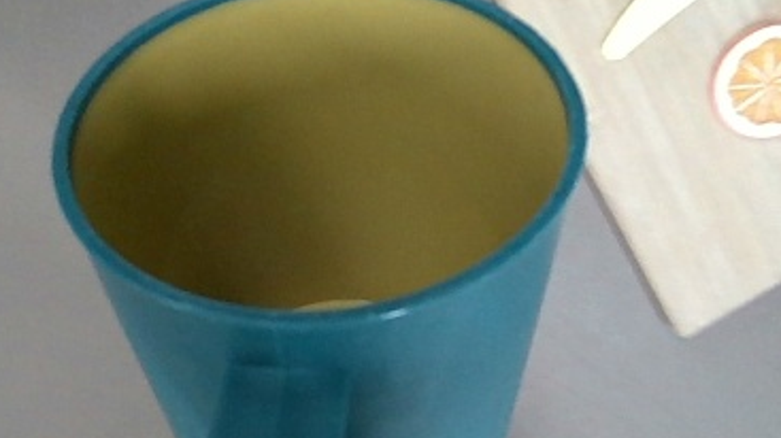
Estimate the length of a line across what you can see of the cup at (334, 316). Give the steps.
Real span ≈ 7.1 cm
Endpoints: (152, 384), (555, 234)
Span in the image = √((555 - 152)² + (384 - 234)²) = 430 px
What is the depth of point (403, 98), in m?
0.162
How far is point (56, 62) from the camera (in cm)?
40.5
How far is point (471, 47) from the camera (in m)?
0.148
